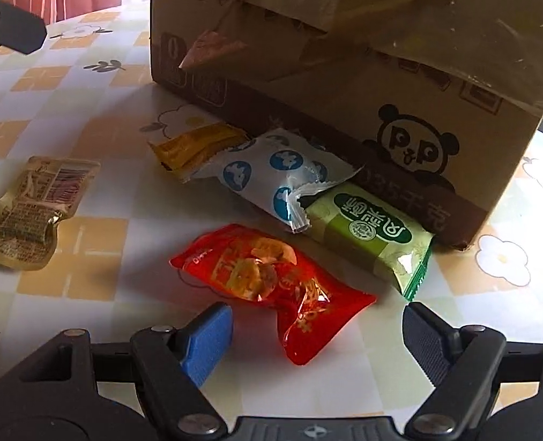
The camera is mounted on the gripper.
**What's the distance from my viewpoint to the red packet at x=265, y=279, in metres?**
0.151 m

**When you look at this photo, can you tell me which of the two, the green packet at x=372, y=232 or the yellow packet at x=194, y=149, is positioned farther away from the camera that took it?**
the yellow packet

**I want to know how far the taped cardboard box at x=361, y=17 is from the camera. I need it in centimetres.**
14.8 cm

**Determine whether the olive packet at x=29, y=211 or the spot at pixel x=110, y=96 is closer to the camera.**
the olive packet at x=29, y=211

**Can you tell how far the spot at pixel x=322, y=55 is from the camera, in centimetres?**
18.8 cm

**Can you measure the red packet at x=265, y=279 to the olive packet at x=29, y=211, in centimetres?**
14.8 cm

